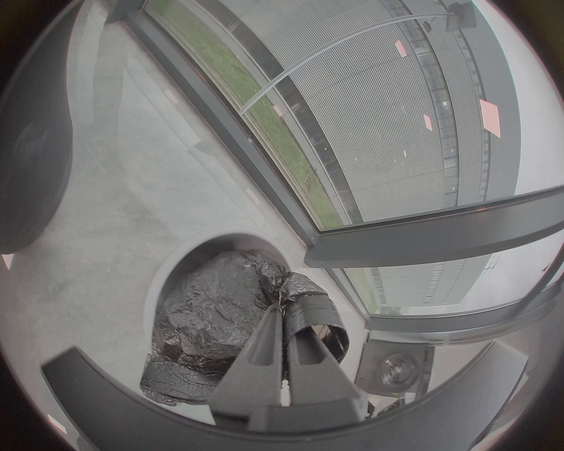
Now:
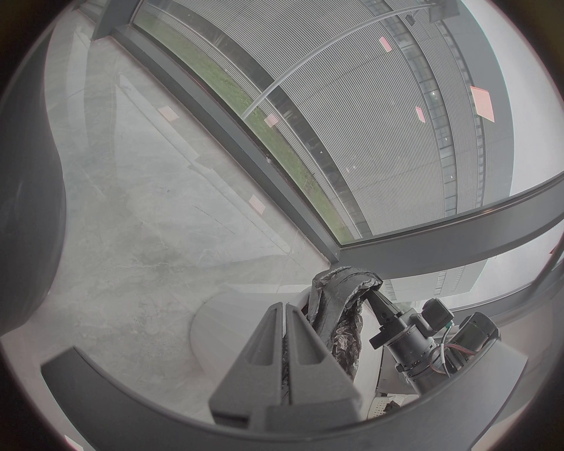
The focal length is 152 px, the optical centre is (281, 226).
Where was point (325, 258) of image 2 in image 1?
[302, 241]
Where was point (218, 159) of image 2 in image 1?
[203, 135]
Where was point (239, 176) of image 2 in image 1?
[221, 151]
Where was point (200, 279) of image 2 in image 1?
[171, 234]
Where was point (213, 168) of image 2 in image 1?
[197, 143]
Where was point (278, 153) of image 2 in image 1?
[260, 134]
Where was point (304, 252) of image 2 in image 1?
[279, 230]
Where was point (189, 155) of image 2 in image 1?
[178, 130]
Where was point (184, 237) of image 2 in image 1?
[162, 196]
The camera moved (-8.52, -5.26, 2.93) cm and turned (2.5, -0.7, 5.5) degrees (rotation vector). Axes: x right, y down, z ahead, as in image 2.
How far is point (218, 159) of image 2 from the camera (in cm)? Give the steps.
Same point in image 1: (203, 135)
Lens distortion: too large to triangulate
Depth: about 36.4 cm
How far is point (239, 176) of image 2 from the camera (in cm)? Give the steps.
Same point in image 1: (221, 151)
Lens distortion: too large to triangulate
Depth: about 40.8 cm
